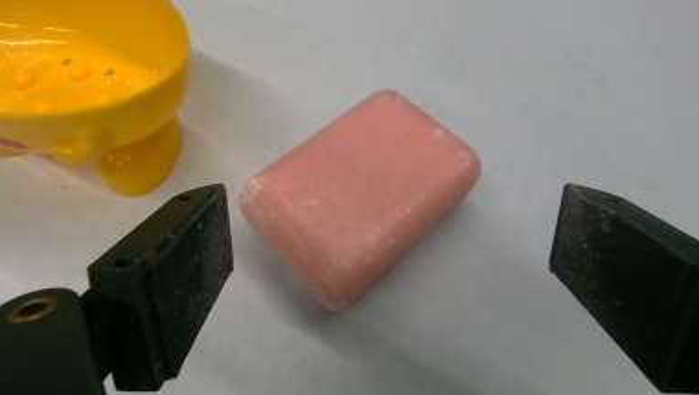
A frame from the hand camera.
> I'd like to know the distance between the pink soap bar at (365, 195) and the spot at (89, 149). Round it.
Measured point to point, the pink soap bar at (365, 195) and the spot at (89, 149) are 9 centimetres apart.
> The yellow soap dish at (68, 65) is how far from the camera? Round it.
The estimated depth of the yellow soap dish at (68, 65) from the camera is 17 centimetres.
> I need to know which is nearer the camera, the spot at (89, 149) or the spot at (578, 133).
Weighing the spot at (89, 149) against the spot at (578, 133) for camera distance, the nearer is the spot at (89, 149).
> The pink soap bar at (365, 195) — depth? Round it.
From the lens, the pink soap bar at (365, 195) is about 13 centimetres away.
